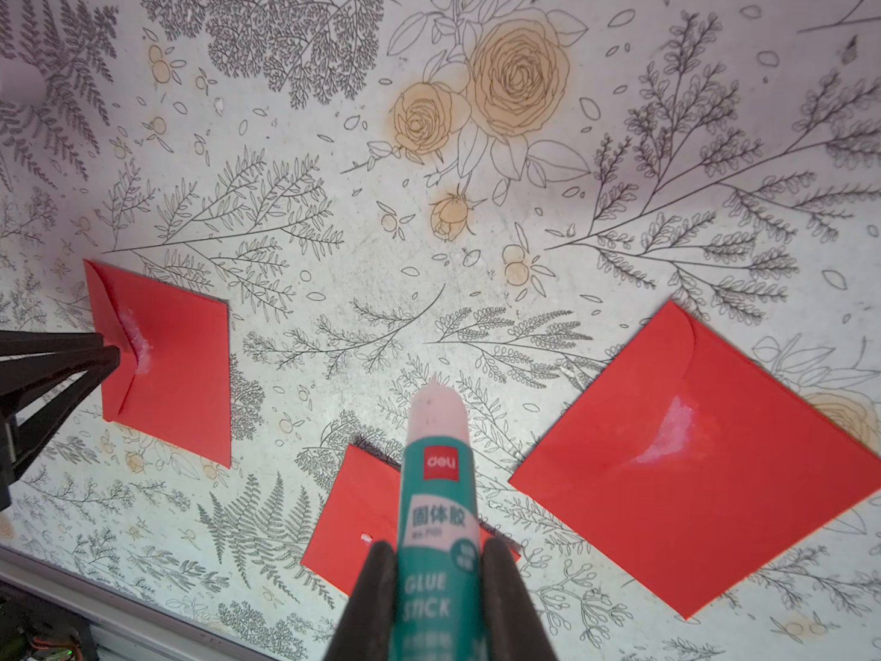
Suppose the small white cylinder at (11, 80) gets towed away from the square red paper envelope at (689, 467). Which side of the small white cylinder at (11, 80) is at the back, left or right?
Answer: right
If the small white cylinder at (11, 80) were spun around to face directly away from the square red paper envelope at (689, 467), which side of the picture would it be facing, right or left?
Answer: left
